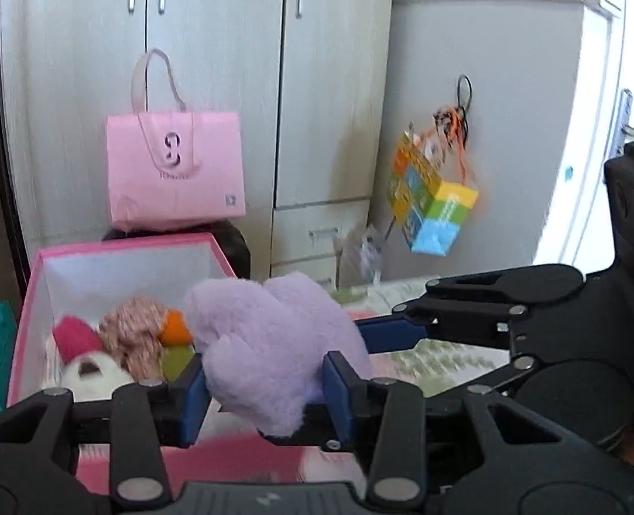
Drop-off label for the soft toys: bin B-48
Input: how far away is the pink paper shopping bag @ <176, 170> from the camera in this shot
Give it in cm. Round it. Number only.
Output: 94
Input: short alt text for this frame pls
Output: Gripper with purple plush over toy box
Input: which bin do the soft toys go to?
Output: Bin B-48
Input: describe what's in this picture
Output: A black gripper has a fluffy purple plush at an open pink-edged box of soft toys, with a pale wardrobe, a pink bag and a colourful hanging gift bag behind.
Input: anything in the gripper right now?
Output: Yes, a fluffy light purple plush is between its jaws.
